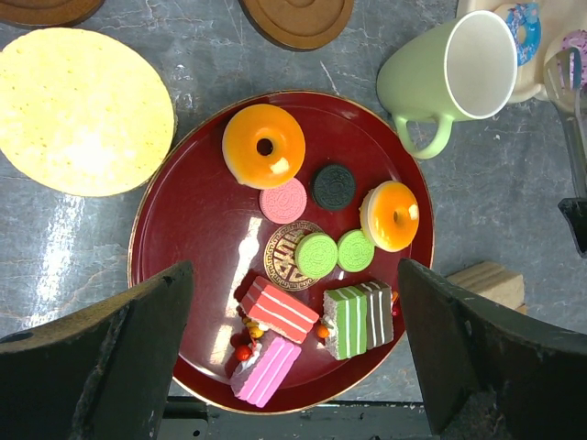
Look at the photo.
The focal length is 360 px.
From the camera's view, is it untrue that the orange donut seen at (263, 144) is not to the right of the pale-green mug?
no

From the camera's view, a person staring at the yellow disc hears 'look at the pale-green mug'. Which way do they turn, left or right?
right

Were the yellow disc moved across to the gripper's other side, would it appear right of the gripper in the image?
yes

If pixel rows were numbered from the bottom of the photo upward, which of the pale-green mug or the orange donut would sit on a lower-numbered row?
the orange donut

